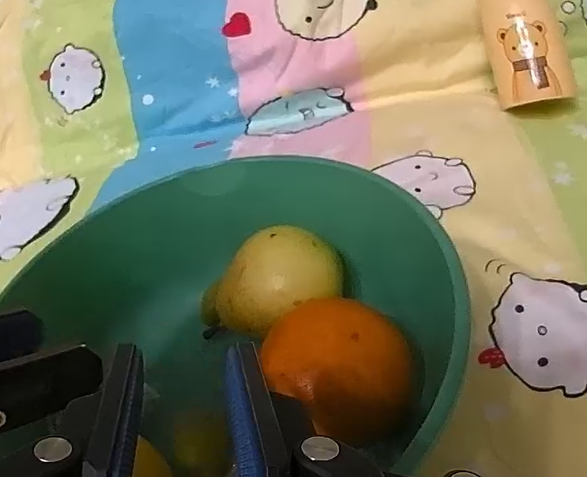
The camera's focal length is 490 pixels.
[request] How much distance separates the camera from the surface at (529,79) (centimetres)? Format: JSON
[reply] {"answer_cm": 32.3}
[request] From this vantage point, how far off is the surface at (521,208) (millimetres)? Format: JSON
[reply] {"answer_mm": 276}
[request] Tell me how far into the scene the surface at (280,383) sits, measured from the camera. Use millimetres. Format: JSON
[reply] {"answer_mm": 177}
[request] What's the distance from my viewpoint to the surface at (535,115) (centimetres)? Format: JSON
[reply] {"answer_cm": 35.1}
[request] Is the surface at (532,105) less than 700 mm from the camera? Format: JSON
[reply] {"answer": true}
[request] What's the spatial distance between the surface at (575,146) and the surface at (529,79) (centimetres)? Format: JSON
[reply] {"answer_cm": 5.9}
